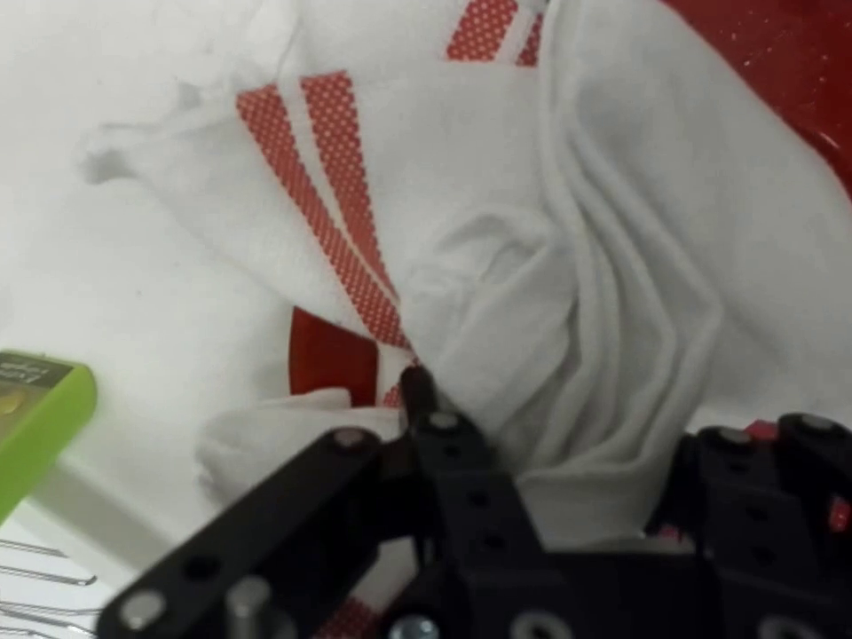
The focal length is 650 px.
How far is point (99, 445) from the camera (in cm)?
27.3
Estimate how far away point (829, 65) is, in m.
0.196
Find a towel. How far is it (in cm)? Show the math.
Location: (506, 180)
Opposite edges: (429, 368), (697, 35)
Apparent size = √((697 - 429)² + (368 - 35)²) = 427 px
Physical size ≈ 9.1 cm
Depth = focal length · physical size / apparent size = 650 · 9.1 / 427 = 13.9 cm
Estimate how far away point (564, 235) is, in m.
0.133
